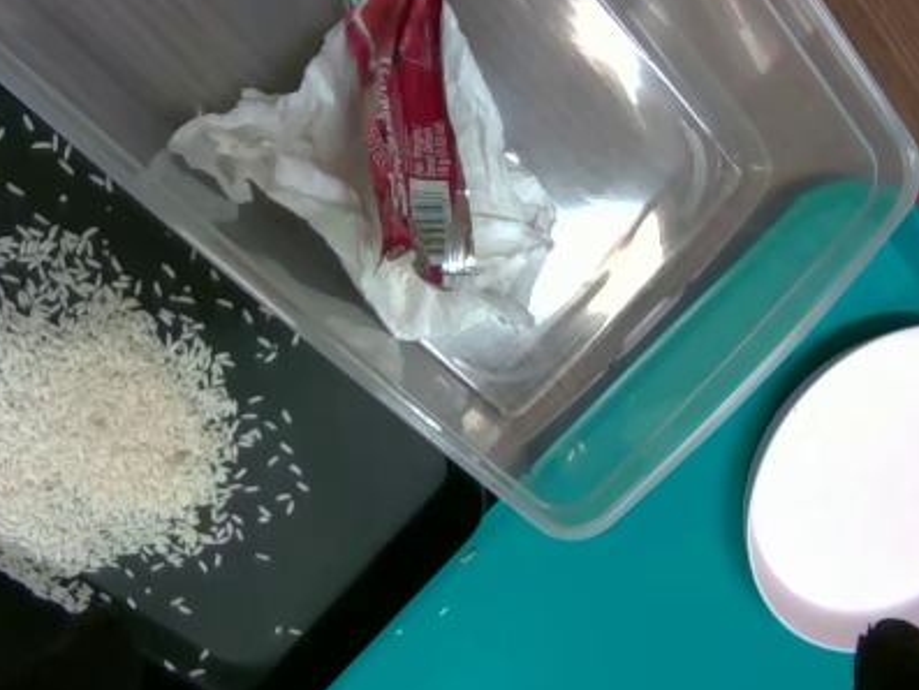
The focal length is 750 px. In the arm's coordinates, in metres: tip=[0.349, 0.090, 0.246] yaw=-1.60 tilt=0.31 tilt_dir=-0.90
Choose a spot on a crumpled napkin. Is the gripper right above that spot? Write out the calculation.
Crumpled napkin: at (429, 309)
Spot straight below the gripper: (370, 325)
Error right in the image: about 0.023 m
Error up in the image: about 0.009 m
Image right, in the arm's axes = (cos(yaw), sin(yaw)) = (cos(-1.60), sin(-1.60)) = (-0.029, -1.000)
Image up, in the arm's axes = (-sin(yaw), cos(yaw)) = (1.000, -0.029)
Move = error right * image right + error up * image up = 0.023 * (-0.029, -1.000) + 0.009 * (1.000, -0.029) = (0.008, -0.023) m
Goal = tip + move = (0.349, 0.090) + (0.008, -0.023) = (0.357, 0.067) m
Length of the move = sqrt(0.008^2 + (-0.023)^2) = 0.024 m
Lined up (within 0.02 m)? 0.024 >= 0.02, so no
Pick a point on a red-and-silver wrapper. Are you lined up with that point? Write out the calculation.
Red-and-silver wrapper: at (401, 103)
Spot straight below the gripper: (370, 325)
Error right in the image: about 0.013 m
Error up in the image: about 0.084 m
Image right, in the arm's axes = (cos(yaw), sin(yaw)) = (cos(-1.60), sin(-1.60)) = (-0.029, -1.000)
Image up, in the arm's axes = (-sin(yaw), cos(yaw)) = (1.000, -0.029)
Move = error right * image right + error up * image up = 0.013 * (-0.029, -1.000) + 0.084 * (1.000, -0.029) = (0.084, -0.015) m
Goal = tip + move = (0.349, 0.090) + (0.084, -0.015) = (0.433, 0.075) m
Length of the move = sqrt(0.084^2 + (-0.015)^2) = 0.085 m
Lined up (within 0.02 m)? 0.085 >= 0.02, so no
